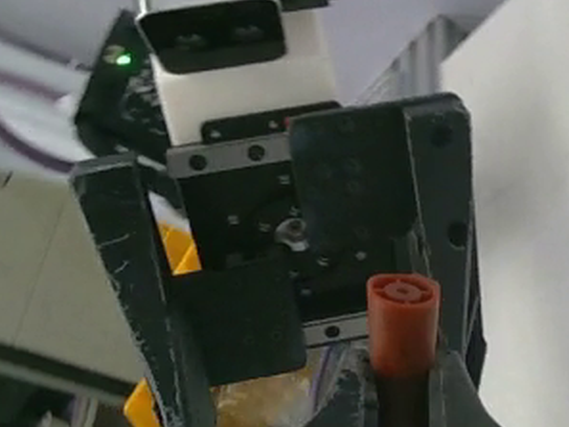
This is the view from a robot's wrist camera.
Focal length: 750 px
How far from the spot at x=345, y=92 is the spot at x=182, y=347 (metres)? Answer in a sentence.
The 3D distance between the spot at x=182, y=347 and the spot at x=345, y=92 comes to 0.63 m.
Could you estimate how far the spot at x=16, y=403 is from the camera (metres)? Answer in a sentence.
The distance between the lens and the spot at x=16, y=403 is 2.94 m.
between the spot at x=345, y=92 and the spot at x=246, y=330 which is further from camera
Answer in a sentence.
Between the spot at x=345, y=92 and the spot at x=246, y=330, the object deeper in the scene is the spot at x=345, y=92.
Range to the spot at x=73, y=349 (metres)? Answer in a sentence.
The camera sees the spot at x=73, y=349 at a depth of 2.85 m.
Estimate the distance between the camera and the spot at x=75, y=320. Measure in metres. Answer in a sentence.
In camera coordinates, the spot at x=75, y=320 has a depth of 2.90 m.
